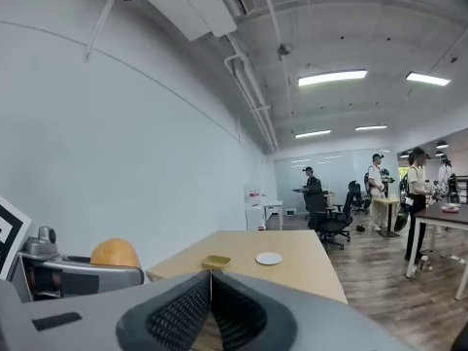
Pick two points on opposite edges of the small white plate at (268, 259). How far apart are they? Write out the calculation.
Real size ≈ 15.6 cm
Opposite edges: (255, 259), (283, 259)
Apparent size = 283 - 255 = 28 px
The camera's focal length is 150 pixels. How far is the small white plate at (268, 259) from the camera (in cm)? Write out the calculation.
Depth = focal length × real size / apparent size = 150 × 15.6 / 28 = 83.6 cm
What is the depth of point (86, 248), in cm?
51.1
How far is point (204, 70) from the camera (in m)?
1.611
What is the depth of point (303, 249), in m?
0.824
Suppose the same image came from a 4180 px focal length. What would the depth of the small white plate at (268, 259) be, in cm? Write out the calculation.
Depth = focal length × real size / apparent size = 4180 × 15.6 / 28 = 2328.9 cm
